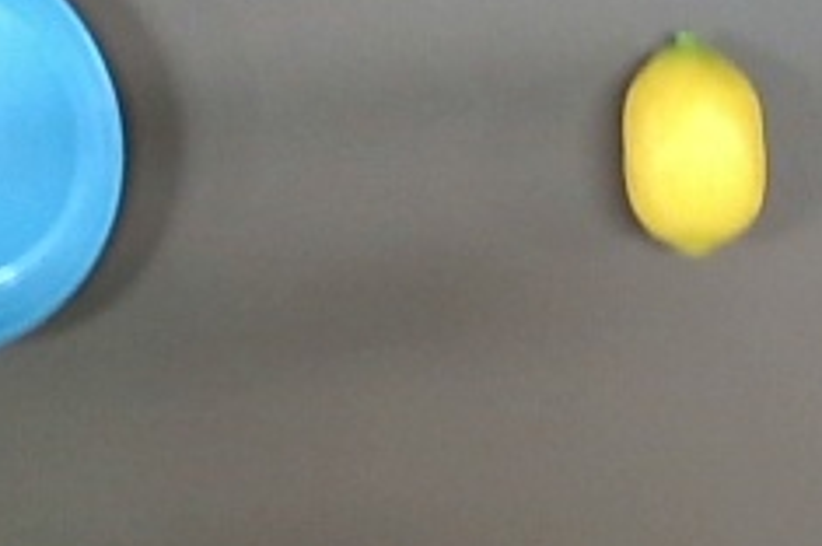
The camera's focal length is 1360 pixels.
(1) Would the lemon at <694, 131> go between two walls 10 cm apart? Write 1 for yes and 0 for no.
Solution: 1
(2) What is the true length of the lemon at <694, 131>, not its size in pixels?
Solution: 8.9 cm
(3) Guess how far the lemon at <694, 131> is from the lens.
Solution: 53.7 cm
